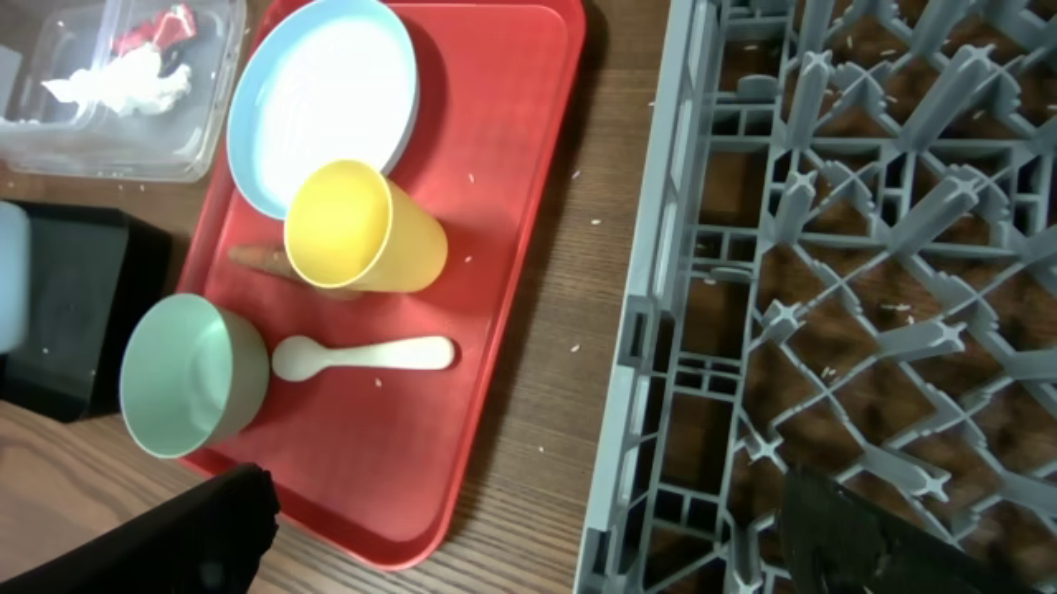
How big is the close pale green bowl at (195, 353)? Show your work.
Actual size ≈ 12.0 cm
Edge pixels: (152, 454), (227, 311)
Size in pixels = √((227 − 152)² + (454 − 311)²) = 161 px
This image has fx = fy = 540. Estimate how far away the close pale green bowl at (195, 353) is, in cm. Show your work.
Distance from the camera = focal length × actual size / size in pixels = 540 × 12.0 / 161 = 40.2 cm
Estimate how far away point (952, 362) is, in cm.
25.4
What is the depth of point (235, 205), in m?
0.455
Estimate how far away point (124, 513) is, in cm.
45.5
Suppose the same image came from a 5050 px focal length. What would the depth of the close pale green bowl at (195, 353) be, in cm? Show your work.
Distance from the camera = focal length × actual size / size in pixels = 5050 × 12.0 / 161 = 376.4 cm
